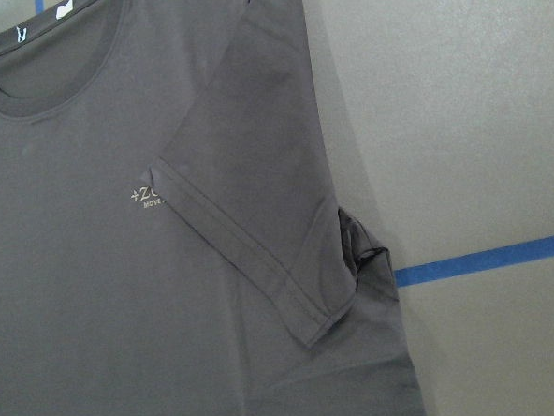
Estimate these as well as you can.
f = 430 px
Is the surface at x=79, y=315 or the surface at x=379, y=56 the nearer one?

The surface at x=379, y=56.

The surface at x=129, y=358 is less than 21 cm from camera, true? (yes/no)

No.

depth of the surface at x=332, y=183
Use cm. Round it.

27 cm.

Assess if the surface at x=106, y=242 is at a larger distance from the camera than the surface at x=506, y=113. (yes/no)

Yes.

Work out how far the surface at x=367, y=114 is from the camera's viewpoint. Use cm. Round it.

27 cm.

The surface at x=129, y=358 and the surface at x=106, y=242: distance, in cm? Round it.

9 cm.

